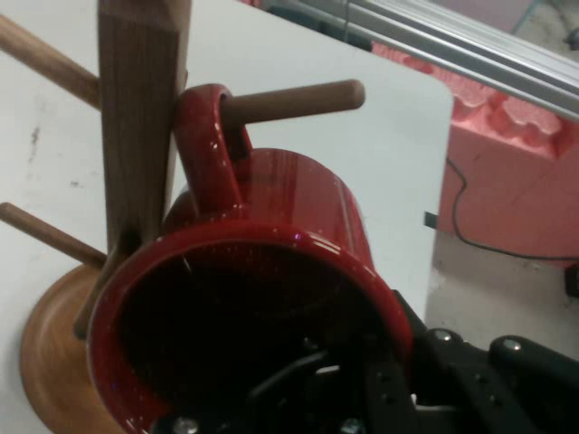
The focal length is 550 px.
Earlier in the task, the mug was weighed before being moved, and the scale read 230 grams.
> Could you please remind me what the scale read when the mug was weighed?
230 grams
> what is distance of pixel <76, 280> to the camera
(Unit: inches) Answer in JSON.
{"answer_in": 15.9}
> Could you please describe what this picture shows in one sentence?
A red mug hangs by its handle from a peg of a wooden mug stand on a white table, with black gripper parts at the bottom of the view and pink foam in the background.
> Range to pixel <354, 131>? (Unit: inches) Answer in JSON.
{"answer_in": 22.6}
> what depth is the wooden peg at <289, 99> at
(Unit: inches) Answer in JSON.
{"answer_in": 6.4}
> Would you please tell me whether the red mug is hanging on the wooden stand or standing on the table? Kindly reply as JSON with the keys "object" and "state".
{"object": "red mug", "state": "hanging on the wooden stand"}
